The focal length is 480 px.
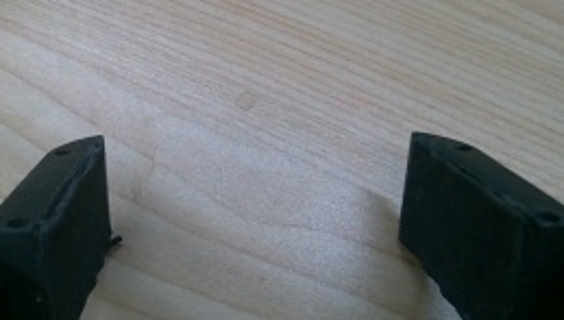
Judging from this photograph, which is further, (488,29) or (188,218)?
(488,29)

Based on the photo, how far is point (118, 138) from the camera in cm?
11.3

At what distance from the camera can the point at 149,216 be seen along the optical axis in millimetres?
105

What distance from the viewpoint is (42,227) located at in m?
0.058

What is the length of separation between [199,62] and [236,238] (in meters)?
0.050

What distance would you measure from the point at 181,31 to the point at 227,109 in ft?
0.097

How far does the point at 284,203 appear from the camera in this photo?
111mm

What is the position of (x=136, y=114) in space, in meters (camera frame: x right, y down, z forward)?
(-0.037, -0.012, 0.117)

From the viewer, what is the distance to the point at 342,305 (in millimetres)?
102

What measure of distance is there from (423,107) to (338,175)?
31 millimetres

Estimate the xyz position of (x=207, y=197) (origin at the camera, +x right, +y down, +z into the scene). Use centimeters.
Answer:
(-1.7, 0.8, 10.9)

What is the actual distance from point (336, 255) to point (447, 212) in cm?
3.2

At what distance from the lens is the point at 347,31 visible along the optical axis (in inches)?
5.39

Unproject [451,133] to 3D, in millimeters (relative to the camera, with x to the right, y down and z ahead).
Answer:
(42, -7, 125)

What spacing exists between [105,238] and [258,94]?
5.3cm

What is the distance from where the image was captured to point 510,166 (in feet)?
0.400

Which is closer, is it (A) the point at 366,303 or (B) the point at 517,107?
(A) the point at 366,303

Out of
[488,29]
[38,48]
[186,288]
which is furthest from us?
[488,29]

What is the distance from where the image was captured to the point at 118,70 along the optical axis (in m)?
0.122

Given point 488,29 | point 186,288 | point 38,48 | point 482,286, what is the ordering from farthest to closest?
point 488,29
point 38,48
point 186,288
point 482,286

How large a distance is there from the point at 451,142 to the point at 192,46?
73 mm

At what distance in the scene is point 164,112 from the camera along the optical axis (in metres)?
0.118

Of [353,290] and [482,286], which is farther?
[353,290]
